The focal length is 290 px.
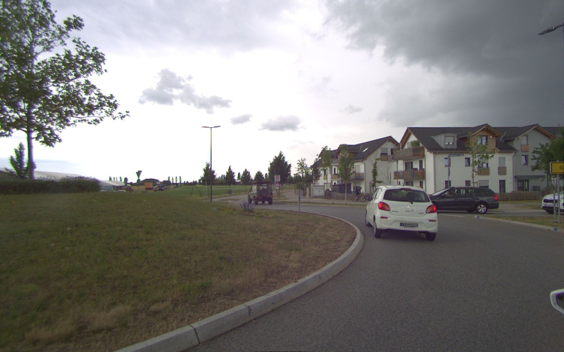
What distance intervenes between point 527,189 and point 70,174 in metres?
44.0

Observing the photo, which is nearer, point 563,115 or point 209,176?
point 563,115

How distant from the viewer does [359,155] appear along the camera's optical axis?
49.2 m

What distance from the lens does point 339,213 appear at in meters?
14.2

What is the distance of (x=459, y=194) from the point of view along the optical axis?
16798 mm

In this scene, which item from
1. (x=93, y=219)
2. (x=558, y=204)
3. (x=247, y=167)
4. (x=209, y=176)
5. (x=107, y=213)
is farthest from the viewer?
(x=247, y=167)

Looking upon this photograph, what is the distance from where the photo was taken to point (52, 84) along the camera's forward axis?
35.3 feet

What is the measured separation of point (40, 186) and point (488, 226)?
15283mm

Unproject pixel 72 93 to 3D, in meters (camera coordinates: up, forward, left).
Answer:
(2.86, 10.17, 7.44)

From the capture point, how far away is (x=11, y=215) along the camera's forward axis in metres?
5.55

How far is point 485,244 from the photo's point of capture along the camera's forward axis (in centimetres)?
701

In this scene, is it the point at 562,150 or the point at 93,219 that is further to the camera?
the point at 562,150

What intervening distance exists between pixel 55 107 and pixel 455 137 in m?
43.4

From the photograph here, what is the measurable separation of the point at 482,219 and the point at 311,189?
3317 centimetres

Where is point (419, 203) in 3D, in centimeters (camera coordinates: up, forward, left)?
(-61, 740, -347)

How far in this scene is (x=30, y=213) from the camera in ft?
19.1

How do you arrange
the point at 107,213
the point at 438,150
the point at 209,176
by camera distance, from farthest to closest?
the point at 209,176, the point at 438,150, the point at 107,213

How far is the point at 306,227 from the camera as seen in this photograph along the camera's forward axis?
8.60 meters

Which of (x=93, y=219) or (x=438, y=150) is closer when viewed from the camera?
(x=93, y=219)

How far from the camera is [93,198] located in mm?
7862

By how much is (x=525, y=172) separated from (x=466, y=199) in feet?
98.2

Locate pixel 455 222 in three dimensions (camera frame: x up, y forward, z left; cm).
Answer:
(-162, 1095, -650)

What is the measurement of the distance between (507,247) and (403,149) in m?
37.5
